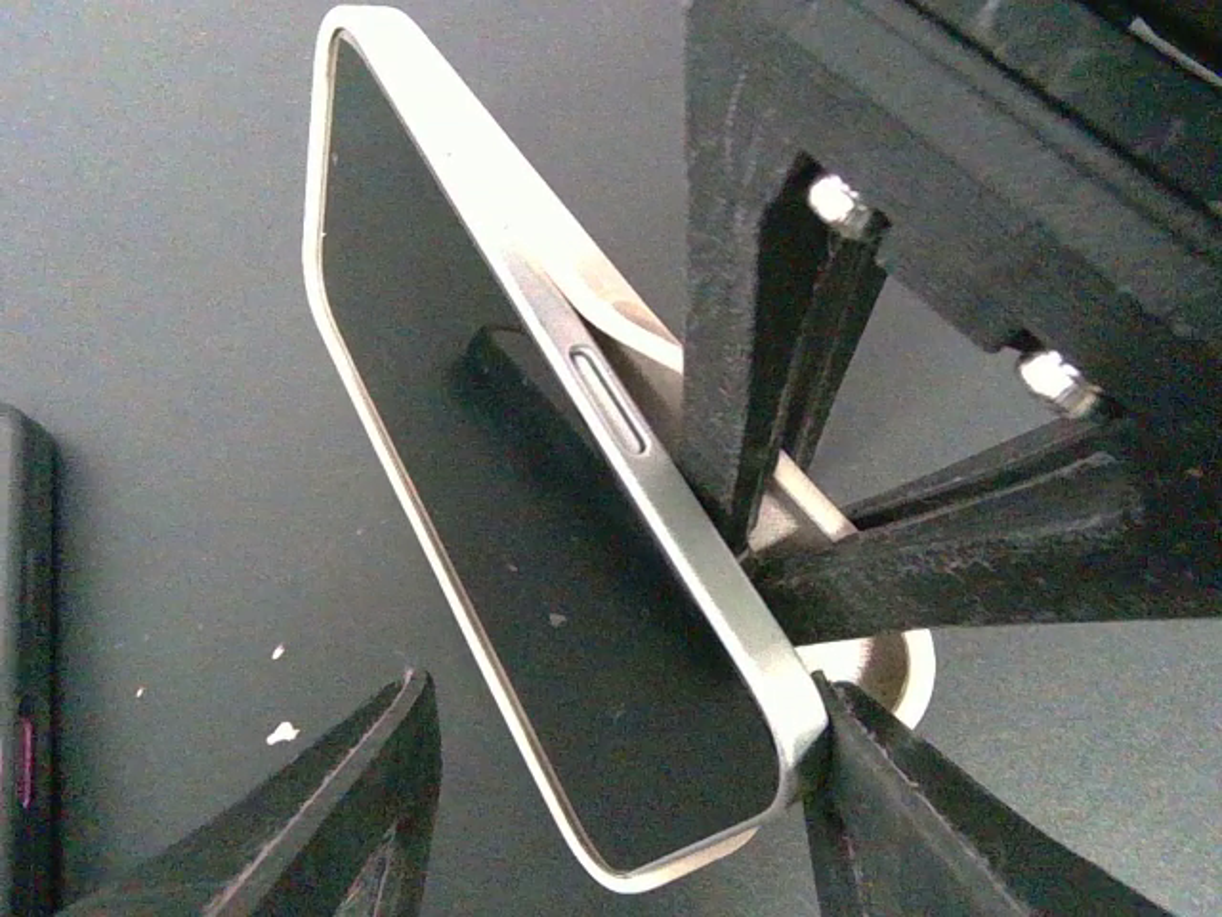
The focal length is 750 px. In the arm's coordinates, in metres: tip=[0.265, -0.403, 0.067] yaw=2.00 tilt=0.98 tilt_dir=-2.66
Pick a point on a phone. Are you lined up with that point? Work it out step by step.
Phone: at (659, 705)
Where the gripper would land if lowered vertically: (622, 734)
Error right in the image ~ 0.005 m
Error up in the image ~ 0.002 m
Image right, in the arm's axes = (cos(yaw), sin(yaw)) = (cos(2.00), sin(2.00)) = (-0.416, 0.909)
Image up, in the arm's axes = (-sin(yaw), cos(yaw)) = (-0.909, -0.416)
Move = error right * image right + error up * image up = 0.005 * (-0.416, 0.909) + 0.002 * (-0.909, -0.416) = (-0.004, 0.004) m
New position = tip + move = (0.265, -0.403) + (-0.004, 0.004) = (0.261, -0.399) m
Length of the move = sqrt((-0.004)**2 + 0.004**2) = 0.006 m
Lined up (within 0.02 m)? 0.006 < 0.02, so yes
